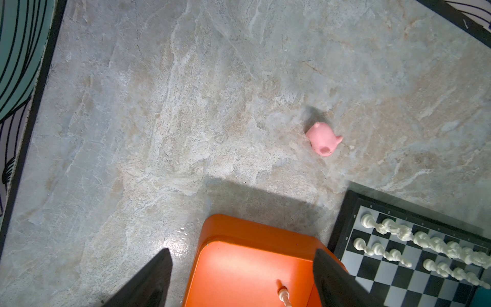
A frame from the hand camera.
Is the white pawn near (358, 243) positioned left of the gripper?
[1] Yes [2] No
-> [2]
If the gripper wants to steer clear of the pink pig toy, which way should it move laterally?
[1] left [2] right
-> [1]
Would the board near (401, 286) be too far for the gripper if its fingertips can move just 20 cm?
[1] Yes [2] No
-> [1]
